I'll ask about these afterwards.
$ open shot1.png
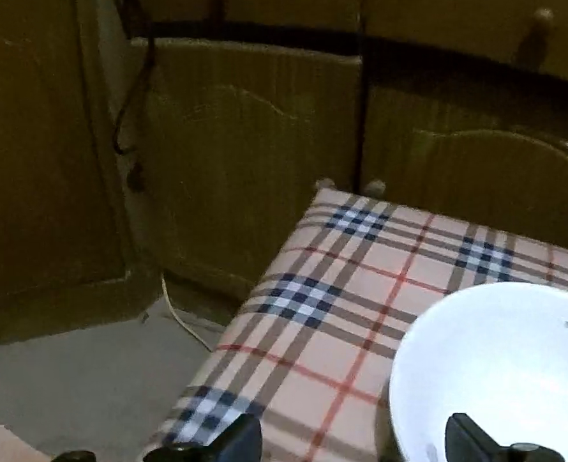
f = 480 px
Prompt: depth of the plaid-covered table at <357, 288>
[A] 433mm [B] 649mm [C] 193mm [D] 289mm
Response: D

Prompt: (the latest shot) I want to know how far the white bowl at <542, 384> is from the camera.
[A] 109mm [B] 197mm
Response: B

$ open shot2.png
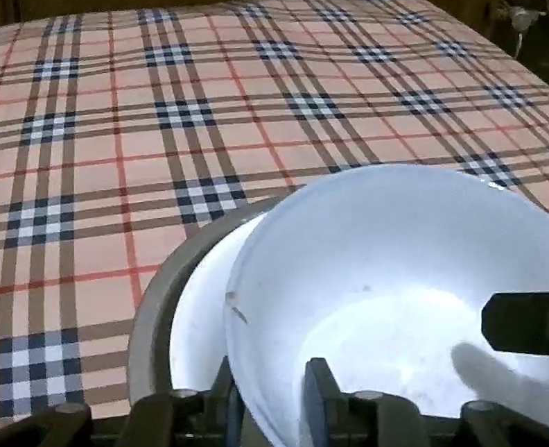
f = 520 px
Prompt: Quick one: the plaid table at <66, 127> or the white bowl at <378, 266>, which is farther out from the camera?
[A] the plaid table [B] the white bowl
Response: A

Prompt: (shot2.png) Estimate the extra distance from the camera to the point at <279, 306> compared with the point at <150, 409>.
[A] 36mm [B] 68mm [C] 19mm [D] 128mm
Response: B

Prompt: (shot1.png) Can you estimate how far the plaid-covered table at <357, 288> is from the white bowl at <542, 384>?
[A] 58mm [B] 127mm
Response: B

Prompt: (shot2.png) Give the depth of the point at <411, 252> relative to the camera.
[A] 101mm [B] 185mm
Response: B

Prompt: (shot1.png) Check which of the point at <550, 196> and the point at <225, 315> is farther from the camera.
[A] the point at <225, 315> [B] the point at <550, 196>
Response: A

